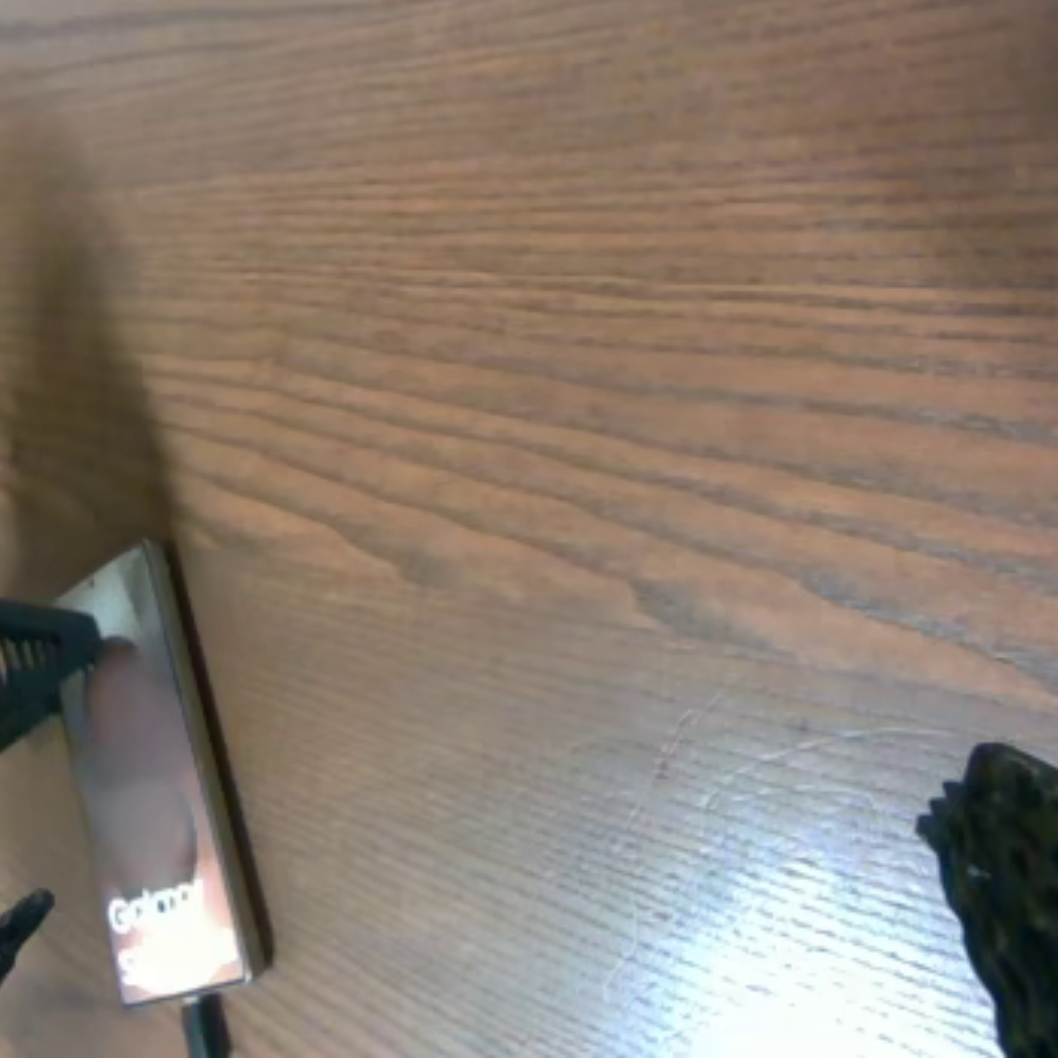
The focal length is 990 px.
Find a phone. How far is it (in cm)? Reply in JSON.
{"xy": [174, 880], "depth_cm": 35.3}
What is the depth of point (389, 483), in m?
0.321
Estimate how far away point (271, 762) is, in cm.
34.3
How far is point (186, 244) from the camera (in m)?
0.391
